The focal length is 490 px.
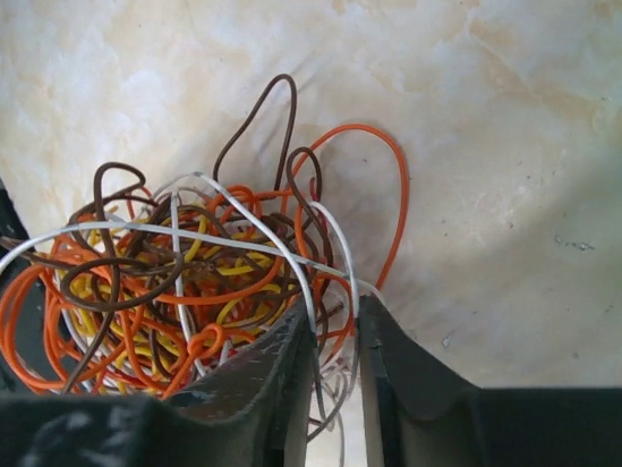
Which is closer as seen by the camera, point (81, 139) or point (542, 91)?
point (542, 91)

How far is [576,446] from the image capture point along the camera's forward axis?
3.0cm

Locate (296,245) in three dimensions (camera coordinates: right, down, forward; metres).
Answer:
(-0.005, 0.004, 0.171)

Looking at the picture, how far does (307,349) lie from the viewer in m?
0.109

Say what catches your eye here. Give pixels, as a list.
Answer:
- cables (154,282)

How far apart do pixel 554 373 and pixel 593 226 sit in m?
0.047

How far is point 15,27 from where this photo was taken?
281mm

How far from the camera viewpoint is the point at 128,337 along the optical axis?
0.538ft

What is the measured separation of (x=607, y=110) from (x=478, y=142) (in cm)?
3.7

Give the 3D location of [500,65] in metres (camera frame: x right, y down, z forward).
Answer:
(0.059, -0.052, 0.148)

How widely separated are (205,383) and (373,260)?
0.101 meters

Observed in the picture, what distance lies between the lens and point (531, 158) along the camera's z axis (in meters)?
0.145

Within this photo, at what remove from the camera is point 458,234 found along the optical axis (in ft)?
0.521

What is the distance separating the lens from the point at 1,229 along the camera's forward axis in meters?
0.300

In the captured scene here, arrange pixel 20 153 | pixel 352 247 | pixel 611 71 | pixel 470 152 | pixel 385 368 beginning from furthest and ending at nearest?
1. pixel 20 153
2. pixel 352 247
3. pixel 470 152
4. pixel 611 71
5. pixel 385 368

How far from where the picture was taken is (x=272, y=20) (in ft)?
0.627

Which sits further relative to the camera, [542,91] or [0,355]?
[0,355]

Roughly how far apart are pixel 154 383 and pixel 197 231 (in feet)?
0.174
